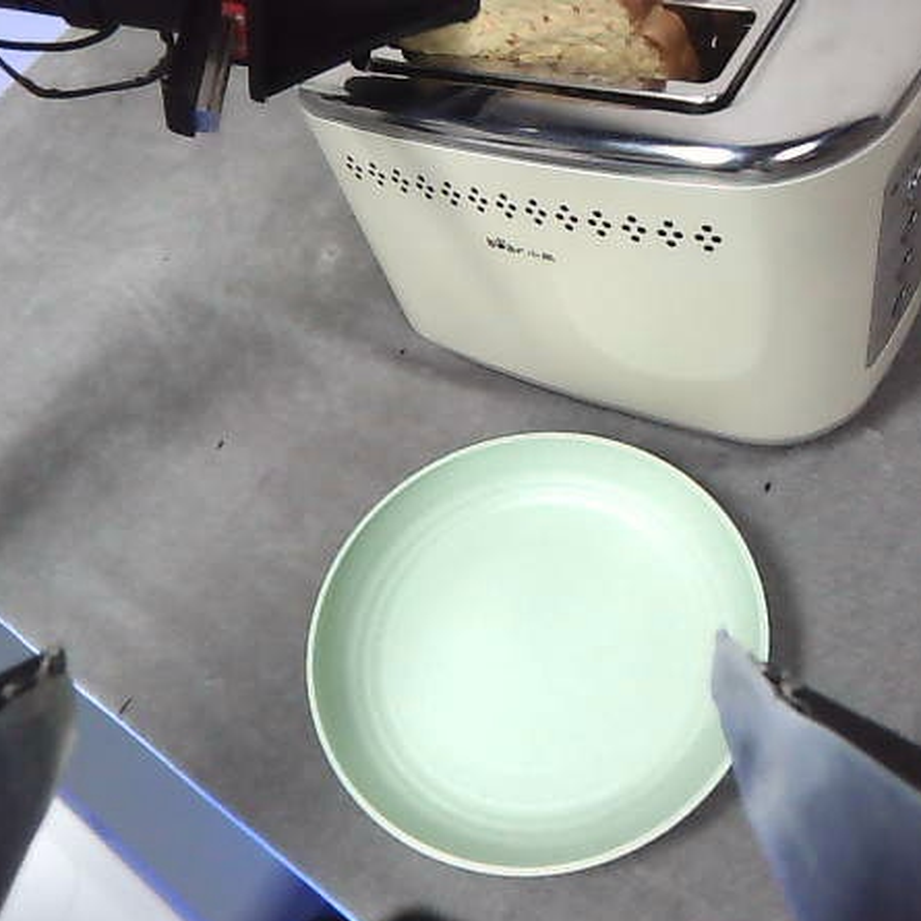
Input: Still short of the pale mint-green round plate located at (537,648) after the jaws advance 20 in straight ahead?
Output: No
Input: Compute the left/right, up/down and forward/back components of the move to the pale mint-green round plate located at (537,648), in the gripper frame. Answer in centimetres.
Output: Shift 6.0 cm right, 14.3 cm down and 24.8 cm forward.
